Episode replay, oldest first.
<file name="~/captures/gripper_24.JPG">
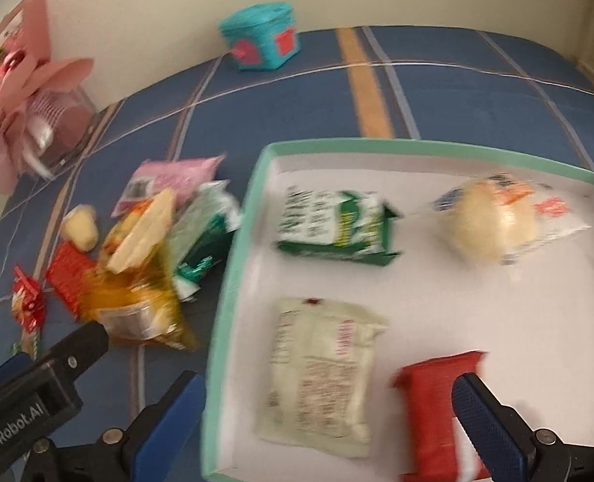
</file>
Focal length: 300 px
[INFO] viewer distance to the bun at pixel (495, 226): 135 mm
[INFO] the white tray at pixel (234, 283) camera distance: 176 mm
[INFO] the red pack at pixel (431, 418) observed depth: 112 mm
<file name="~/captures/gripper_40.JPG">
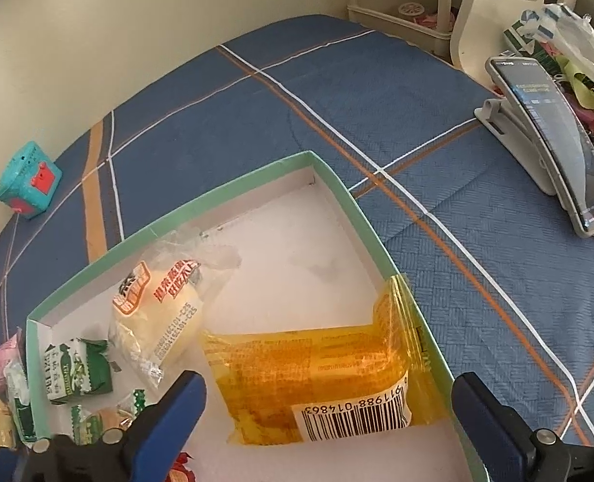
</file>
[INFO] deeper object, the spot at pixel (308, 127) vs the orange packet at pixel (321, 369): the spot at pixel (308, 127)
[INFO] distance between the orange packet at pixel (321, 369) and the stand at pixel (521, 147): 248 mm
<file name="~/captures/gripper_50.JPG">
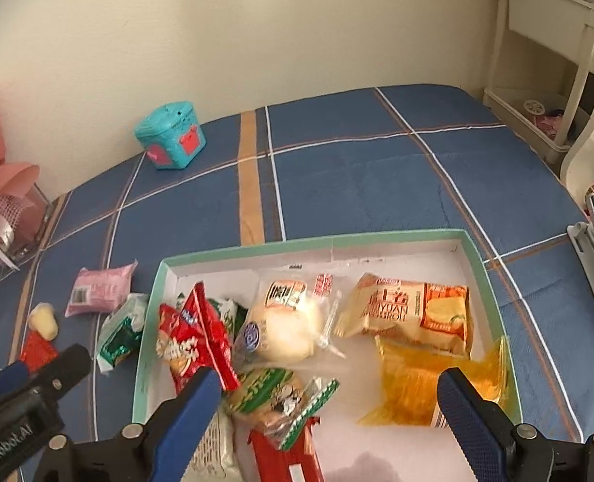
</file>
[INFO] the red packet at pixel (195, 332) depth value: 178 mm
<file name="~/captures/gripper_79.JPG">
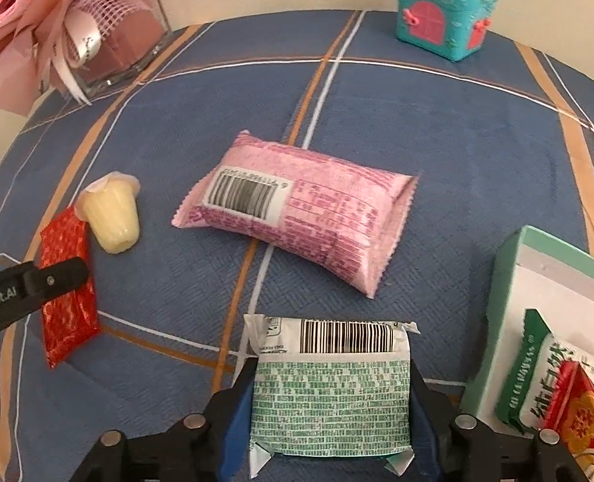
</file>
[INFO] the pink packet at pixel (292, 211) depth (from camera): 121 mm
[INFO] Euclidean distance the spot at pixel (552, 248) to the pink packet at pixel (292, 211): 121 mm
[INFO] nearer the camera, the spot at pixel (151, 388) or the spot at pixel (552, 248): the spot at pixel (552, 248)
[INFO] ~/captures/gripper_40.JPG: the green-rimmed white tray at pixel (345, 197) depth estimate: 169 mm
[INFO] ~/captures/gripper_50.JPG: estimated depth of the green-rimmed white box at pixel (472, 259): 224 mm
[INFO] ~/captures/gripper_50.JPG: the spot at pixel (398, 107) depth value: 434 mm
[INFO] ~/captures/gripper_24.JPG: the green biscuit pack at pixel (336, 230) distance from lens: 173 mm
